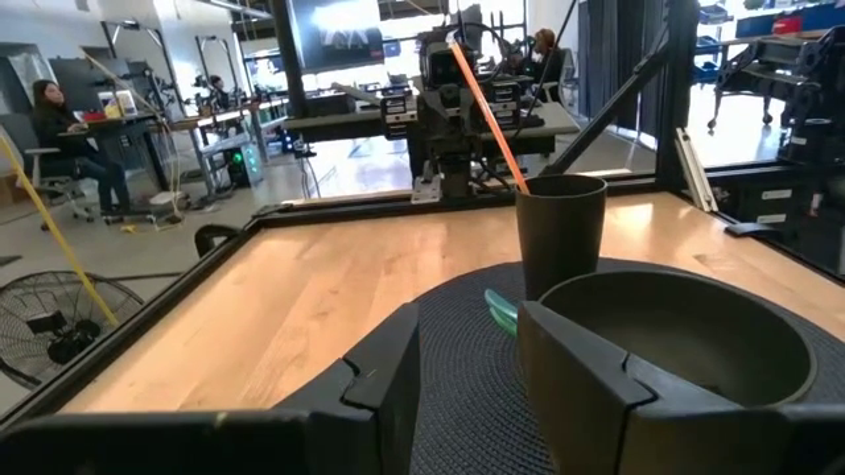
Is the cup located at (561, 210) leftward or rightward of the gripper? right
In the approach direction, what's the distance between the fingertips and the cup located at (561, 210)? about 23.1 centimetres
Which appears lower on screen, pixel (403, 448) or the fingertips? pixel (403, 448)
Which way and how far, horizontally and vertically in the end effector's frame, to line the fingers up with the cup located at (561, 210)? right by 9.7 centimetres, then down by 3.7 centimetres
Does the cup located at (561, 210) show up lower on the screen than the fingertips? no
